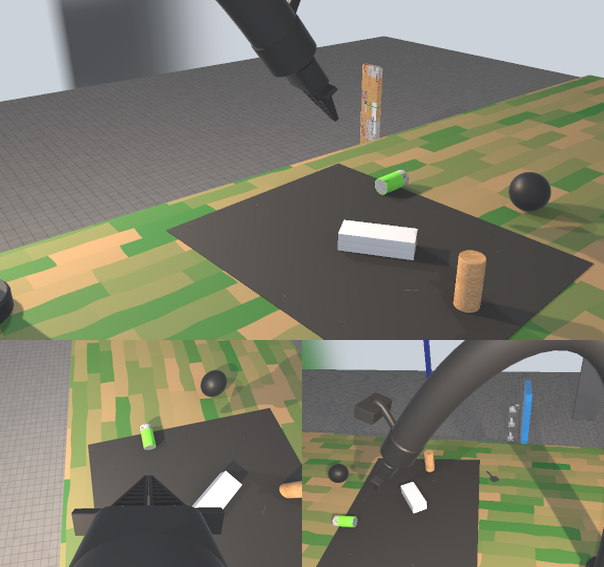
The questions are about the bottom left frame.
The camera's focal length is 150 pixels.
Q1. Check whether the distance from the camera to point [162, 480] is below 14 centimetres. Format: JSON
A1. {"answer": false}

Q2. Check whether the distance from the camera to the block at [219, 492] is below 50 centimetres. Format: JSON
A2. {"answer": true}

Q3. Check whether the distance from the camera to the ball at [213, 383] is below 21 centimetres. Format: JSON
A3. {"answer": false}

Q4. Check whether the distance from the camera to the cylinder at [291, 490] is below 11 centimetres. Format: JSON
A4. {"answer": false}

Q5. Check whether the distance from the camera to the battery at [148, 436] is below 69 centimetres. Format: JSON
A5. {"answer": true}

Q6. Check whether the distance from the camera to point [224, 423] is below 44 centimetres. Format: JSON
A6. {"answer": true}

